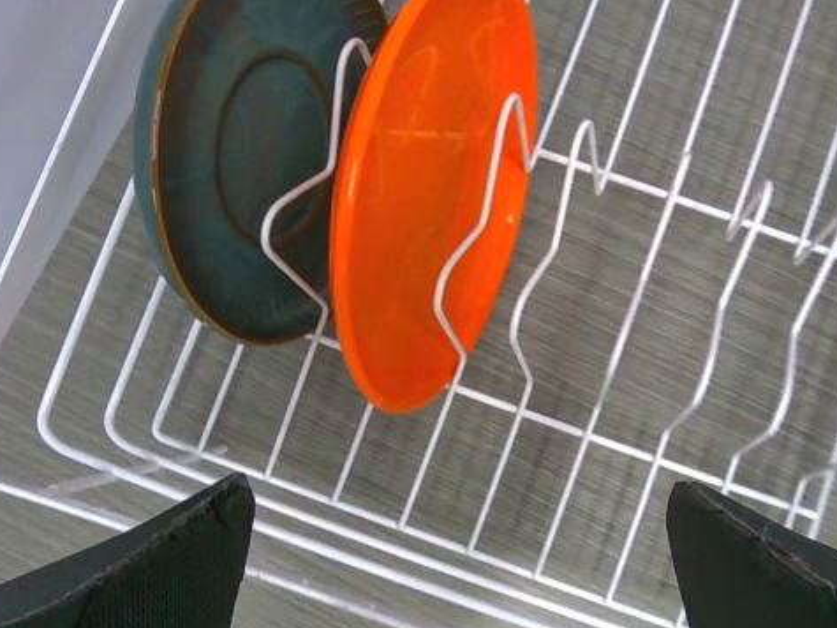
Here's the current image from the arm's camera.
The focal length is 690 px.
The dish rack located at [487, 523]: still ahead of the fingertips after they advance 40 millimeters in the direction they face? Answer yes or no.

Yes

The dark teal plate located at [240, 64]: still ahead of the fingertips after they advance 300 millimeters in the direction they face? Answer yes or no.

No

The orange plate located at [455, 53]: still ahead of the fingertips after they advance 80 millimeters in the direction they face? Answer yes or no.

Yes

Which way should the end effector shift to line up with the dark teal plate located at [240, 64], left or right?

left

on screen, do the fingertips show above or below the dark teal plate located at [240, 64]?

Below

